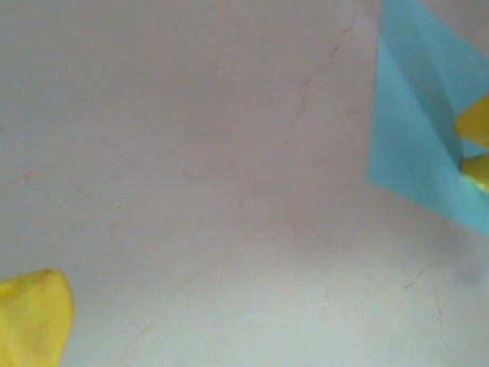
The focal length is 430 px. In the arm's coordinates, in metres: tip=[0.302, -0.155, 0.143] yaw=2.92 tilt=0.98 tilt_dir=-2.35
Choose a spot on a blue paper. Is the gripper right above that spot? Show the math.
Blue paper: at (430, 74)
Where the gripper would land: (106, 287)
Gap right in the picture ≈ 0.268 m
Gap up in the picture ≈ 0.180 m
Picture right, in the arm's axes = (cos(yaw), sin(yaw)) = (cos(2.92), sin(2.92)) = (-0.976, 0.220)
Picture up, in the arm's axes = (-sin(yaw), cos(yaw)) = (-0.220, -0.976)
Move = gap right * picture right + gap up * picture up = 0.268 * (-0.976, 0.220) + 0.180 * (-0.220, -0.976) = (-0.301, -0.117) m
Goal = tip + move = (0.302, -0.155) + (-0.301, -0.117) = (0.001, -0.272) m
Length of the move = sqrt((-0.301)^2 + (-0.117)^2) = 0.323 m
Lined up (within 0.02 m)? 0.323 >= 0.02, so no
